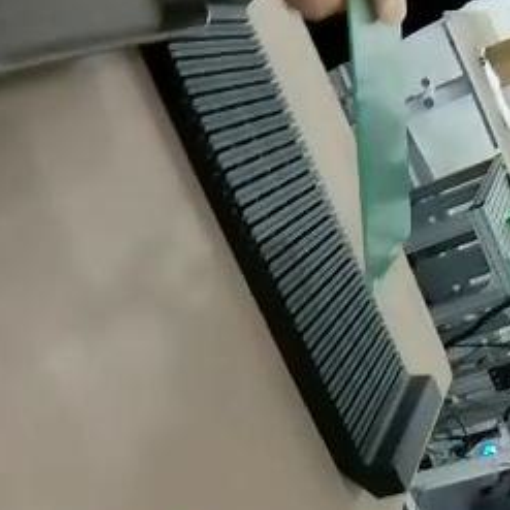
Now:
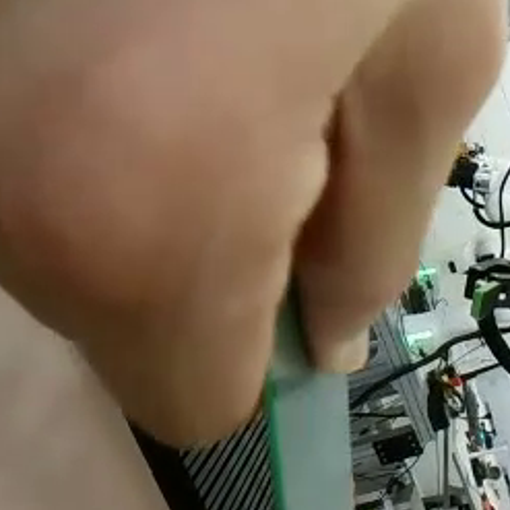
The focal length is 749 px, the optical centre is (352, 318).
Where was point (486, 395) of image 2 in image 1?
out of view
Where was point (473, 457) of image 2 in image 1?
out of view
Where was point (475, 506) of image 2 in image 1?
out of view
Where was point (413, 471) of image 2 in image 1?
out of view
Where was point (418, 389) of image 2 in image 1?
out of view
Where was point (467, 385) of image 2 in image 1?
out of view
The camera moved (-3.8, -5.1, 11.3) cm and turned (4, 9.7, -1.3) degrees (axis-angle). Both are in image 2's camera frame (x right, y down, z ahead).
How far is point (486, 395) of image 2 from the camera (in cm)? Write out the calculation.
Same point in image 1: out of view, so can't triangulate
Depth by eye ≈ 273.3 cm
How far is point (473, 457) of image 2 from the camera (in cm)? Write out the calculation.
Same point in image 1: out of view, so can't triangulate
Depth by eye ≈ 252.4 cm
